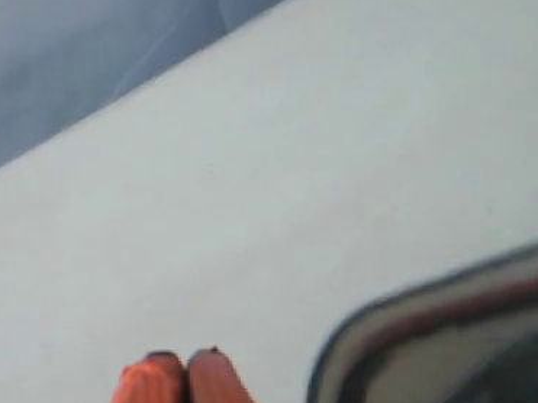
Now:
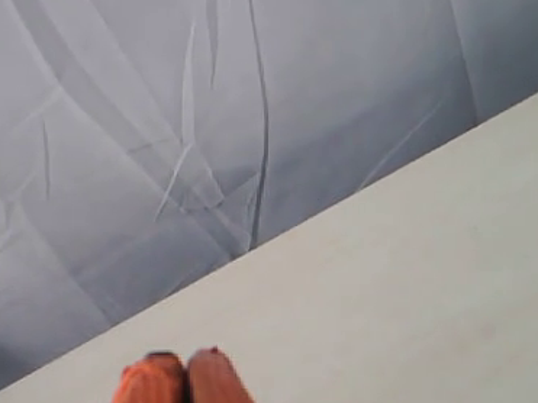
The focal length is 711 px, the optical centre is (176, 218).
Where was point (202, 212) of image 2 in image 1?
out of view
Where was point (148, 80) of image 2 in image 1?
out of view
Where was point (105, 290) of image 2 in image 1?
out of view
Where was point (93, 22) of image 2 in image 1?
out of view
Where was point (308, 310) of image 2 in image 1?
[17, 260]
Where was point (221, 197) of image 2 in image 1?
out of view
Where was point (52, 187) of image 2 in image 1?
out of view
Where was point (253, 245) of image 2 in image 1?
out of view
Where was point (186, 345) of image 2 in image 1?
out of view
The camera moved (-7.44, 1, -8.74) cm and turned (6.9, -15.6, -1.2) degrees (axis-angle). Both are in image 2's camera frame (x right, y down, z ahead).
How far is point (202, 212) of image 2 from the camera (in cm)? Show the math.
Same point in image 1: out of view, so can't triangulate
Depth ≈ 67.2 cm
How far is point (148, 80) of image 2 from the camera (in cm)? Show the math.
Same point in image 1: out of view, so can't triangulate
Depth ≈ 58.2 cm
